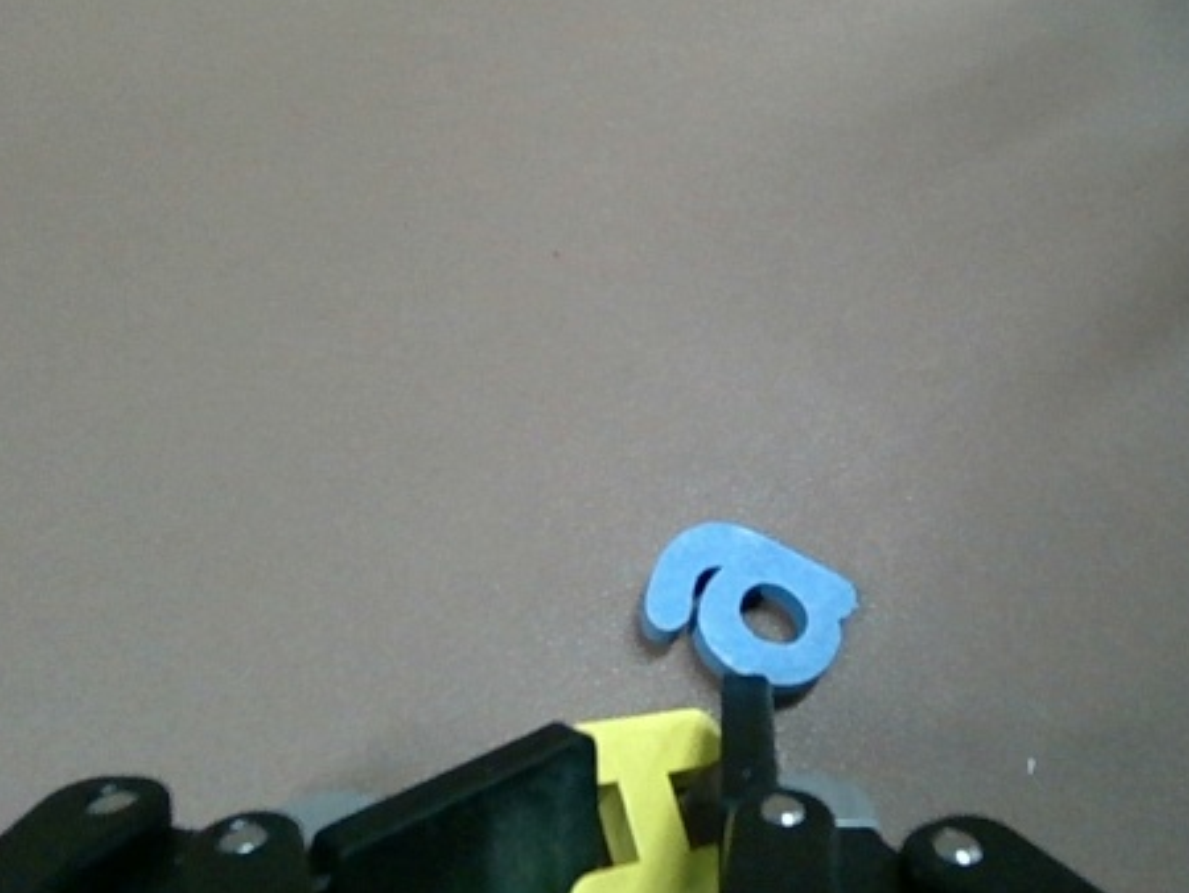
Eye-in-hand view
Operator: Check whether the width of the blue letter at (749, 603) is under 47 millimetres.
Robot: Yep.
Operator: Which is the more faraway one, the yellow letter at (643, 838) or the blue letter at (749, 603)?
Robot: The blue letter.
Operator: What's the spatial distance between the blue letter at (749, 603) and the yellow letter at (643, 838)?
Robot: ~45 millimetres.
